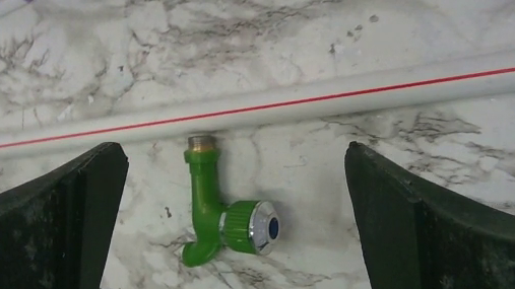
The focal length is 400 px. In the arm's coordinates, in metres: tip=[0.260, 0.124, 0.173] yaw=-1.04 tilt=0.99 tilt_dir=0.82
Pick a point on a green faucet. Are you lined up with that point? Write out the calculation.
Green faucet: at (244, 226)
Spot straight below the gripper: (326, 137)
Gap right in the picture ≈ -0.050 m
Gap up in the picture ≈ -0.060 m
Picture right, in the arm's axes = (cos(yaw), sin(yaw)) = (cos(-1.04), sin(-1.04)) = (0.506, -0.862)
Picture up, in the arm's axes = (-sin(yaw), cos(yaw)) = (0.862, 0.506)
Move = gap right × picture right + gap up × picture up = -0.050 × (0.506, -0.862) + (-0.060) × (0.862, 0.506) = (-0.077, 0.013) m
Target = tip + move = (0.260, 0.124) + (-0.077, 0.013) = (0.183, 0.137) m
Length of the move = √((-0.077)² + 0.013²) = 0.078 m
Lined up (within 0.02 m)? 0.078 ≥ 0.02, so no
